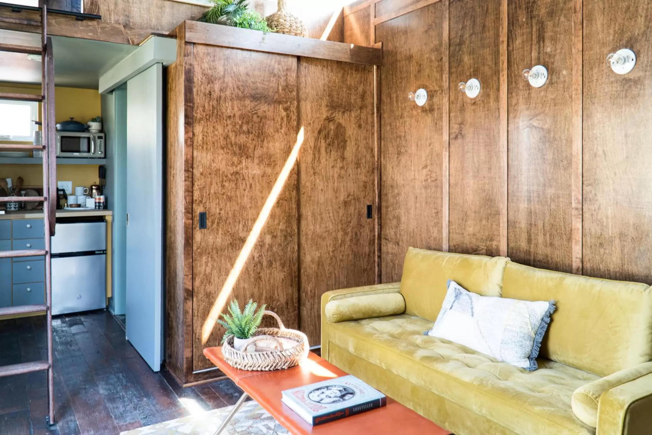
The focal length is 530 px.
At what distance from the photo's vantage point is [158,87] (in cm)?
358

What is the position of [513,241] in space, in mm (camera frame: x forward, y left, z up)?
(3150, -1113, -141)

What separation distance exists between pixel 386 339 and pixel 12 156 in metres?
4.65

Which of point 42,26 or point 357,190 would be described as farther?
point 357,190

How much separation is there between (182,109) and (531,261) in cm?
231

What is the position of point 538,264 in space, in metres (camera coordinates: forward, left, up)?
(3.00, -1.20, -0.26)

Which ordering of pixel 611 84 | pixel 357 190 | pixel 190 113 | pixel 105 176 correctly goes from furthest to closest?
pixel 105 176 → pixel 357 190 → pixel 190 113 → pixel 611 84

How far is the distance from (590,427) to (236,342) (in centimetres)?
149

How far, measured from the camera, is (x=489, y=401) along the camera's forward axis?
212 centimetres

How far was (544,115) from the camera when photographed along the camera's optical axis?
2.94 m

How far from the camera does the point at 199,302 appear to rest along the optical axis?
346cm

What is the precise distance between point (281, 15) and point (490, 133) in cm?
172

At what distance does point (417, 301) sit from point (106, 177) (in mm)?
3771

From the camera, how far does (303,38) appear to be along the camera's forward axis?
3.79m

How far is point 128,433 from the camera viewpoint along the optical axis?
273cm

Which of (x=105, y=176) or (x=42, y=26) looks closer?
(x=42, y=26)

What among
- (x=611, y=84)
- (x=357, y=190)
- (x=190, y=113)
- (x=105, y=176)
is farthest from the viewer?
(x=105, y=176)

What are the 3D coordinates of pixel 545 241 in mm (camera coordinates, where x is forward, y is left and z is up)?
(2963, -1223, -136)

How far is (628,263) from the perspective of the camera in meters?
2.56

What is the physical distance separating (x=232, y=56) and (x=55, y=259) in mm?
2801

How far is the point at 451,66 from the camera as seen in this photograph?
3.54 m

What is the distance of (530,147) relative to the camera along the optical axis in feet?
9.94

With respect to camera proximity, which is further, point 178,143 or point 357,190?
point 357,190
